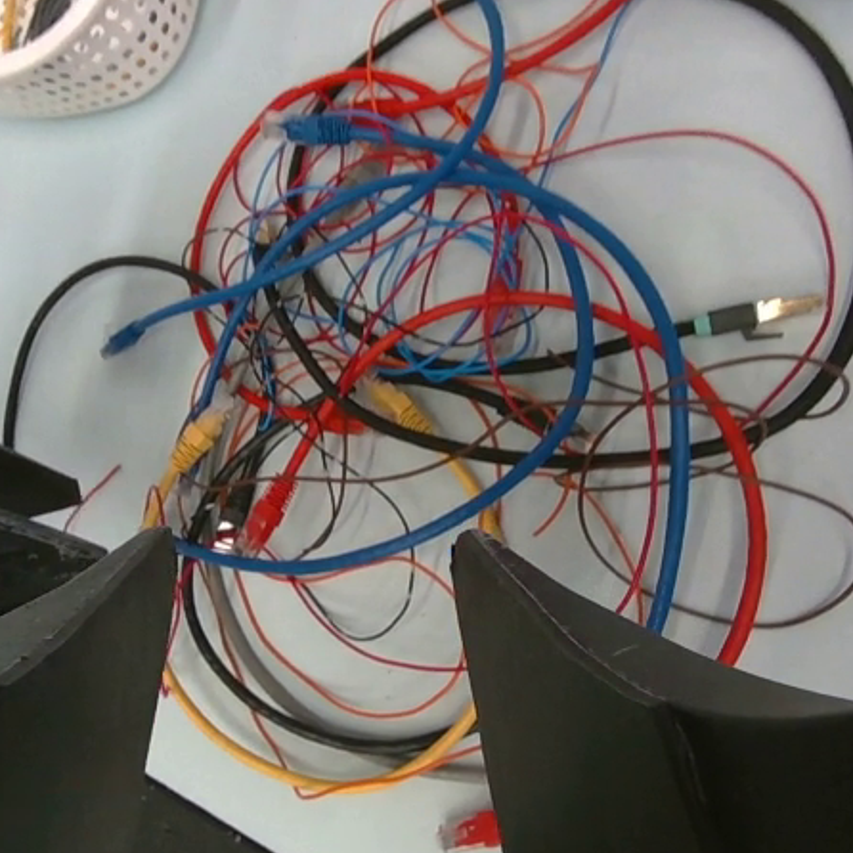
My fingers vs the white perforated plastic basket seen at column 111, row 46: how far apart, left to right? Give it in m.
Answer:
left: 0.107
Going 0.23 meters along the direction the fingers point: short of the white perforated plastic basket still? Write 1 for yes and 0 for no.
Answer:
1
